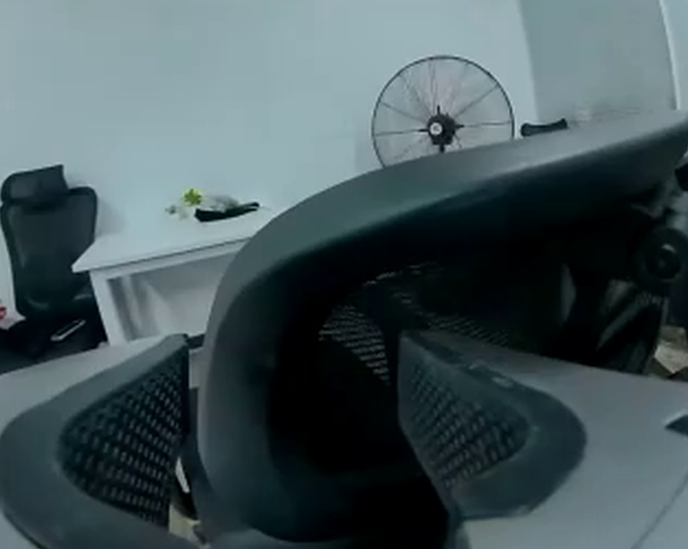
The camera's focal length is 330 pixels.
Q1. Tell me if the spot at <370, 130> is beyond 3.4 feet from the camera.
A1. yes

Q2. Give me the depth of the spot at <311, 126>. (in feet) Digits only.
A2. 6.6

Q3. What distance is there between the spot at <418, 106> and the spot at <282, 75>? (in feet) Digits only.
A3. 2.9

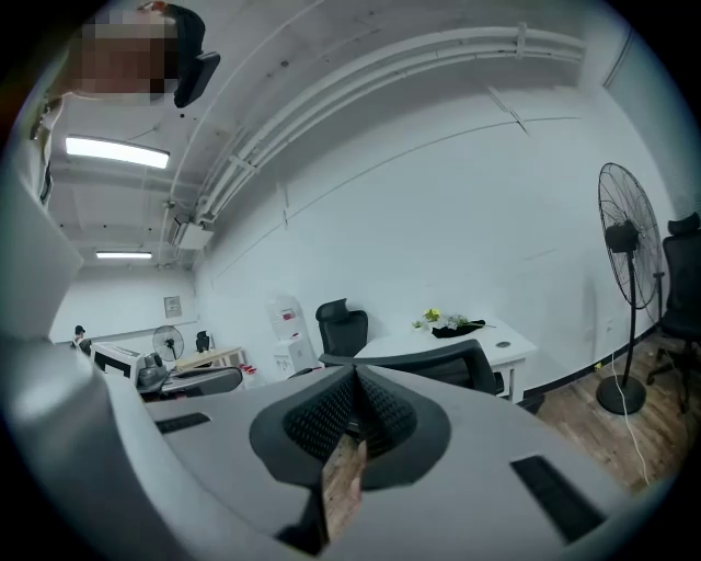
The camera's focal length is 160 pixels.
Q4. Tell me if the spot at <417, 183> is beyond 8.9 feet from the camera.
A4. no

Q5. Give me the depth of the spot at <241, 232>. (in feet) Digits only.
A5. 8.6

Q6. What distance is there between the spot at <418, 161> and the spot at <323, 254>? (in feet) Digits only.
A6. 4.2

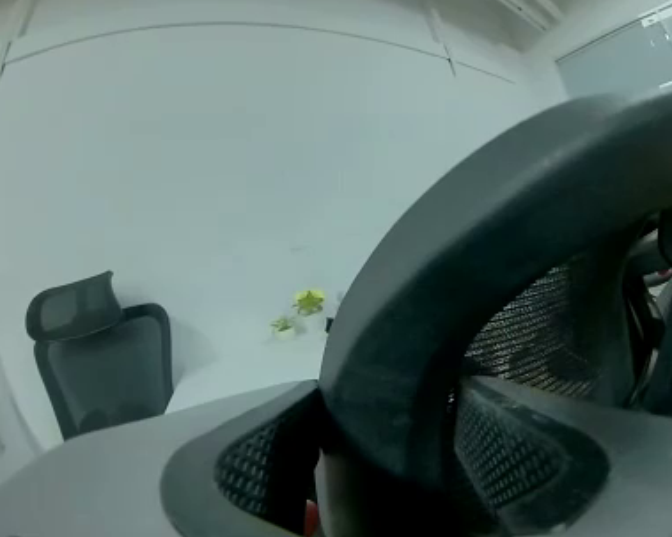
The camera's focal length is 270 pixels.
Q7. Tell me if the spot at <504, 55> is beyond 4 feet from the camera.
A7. yes

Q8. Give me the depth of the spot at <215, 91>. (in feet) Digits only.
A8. 3.5

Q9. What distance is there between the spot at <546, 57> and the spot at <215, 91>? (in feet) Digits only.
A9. 11.0

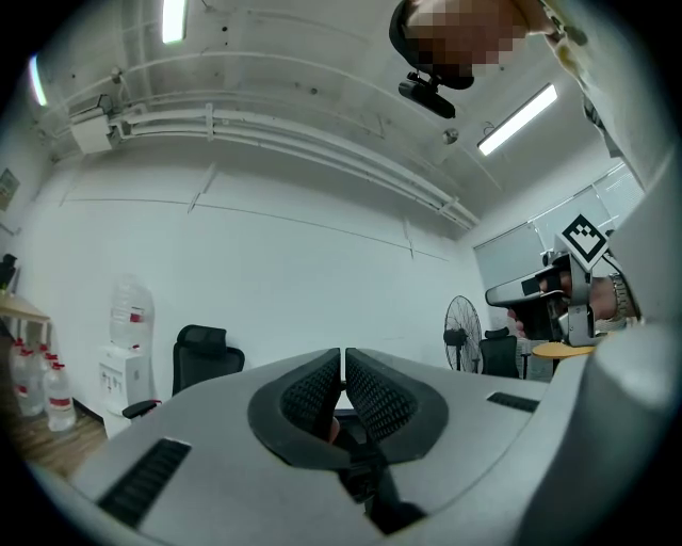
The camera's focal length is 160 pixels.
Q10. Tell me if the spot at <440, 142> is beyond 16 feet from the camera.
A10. no

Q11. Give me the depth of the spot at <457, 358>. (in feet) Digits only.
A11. 4.7

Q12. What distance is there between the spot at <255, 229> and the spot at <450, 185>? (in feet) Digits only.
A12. 11.5

